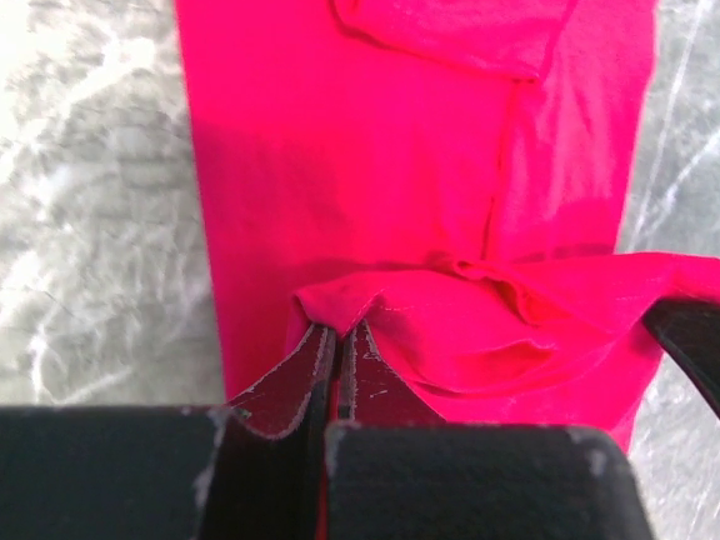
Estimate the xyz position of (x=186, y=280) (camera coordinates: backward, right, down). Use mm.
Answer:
(-159, -56, 3)

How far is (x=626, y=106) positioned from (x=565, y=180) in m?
0.056

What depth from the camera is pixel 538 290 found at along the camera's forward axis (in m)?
0.188

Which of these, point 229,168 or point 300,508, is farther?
point 229,168

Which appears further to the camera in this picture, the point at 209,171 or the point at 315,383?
the point at 209,171

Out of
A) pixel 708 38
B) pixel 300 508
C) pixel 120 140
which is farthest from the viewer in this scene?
pixel 708 38

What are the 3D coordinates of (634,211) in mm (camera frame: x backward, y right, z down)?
(-289, 164, -35)

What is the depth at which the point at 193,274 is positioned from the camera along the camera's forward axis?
0.523 ft

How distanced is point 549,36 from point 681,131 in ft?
0.514

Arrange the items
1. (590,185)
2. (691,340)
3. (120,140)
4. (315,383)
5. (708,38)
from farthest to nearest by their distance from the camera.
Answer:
(708,38) → (590,185) → (691,340) → (120,140) → (315,383)

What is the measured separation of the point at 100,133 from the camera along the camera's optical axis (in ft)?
0.454

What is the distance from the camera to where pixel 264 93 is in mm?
158

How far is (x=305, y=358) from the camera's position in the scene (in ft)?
0.348

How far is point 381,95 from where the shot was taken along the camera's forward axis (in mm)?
179

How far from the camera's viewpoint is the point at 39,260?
0.136 metres

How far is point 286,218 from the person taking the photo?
170 millimetres

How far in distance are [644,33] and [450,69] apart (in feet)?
0.410

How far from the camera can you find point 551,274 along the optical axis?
198mm

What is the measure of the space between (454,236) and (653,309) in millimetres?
90

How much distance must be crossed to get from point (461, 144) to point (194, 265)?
117 mm

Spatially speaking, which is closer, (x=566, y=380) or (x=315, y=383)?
(x=315, y=383)

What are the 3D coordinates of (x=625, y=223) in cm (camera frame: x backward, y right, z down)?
(-28.6, 15.7, -2.8)

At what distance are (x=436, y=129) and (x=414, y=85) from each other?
20 millimetres
